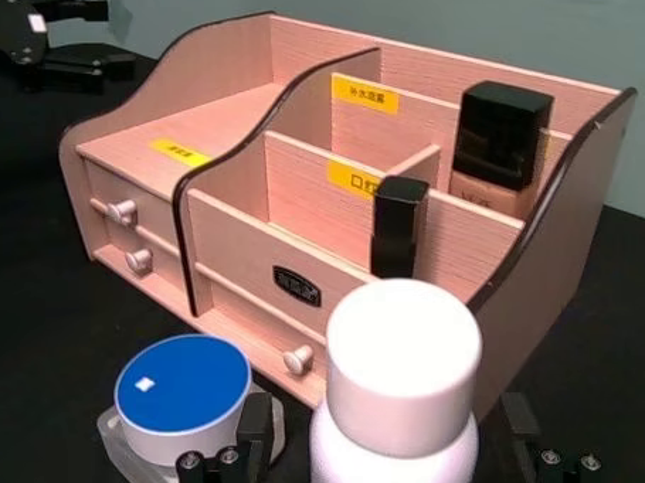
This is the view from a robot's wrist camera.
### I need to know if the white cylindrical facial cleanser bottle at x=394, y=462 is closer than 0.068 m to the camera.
no

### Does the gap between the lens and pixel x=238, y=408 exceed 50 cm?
no

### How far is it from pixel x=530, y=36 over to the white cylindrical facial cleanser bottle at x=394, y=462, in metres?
0.425 m

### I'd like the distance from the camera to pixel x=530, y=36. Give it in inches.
17.8 in

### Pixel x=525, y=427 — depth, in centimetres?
14.4 cm

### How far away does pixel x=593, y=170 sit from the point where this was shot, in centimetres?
26.8 cm

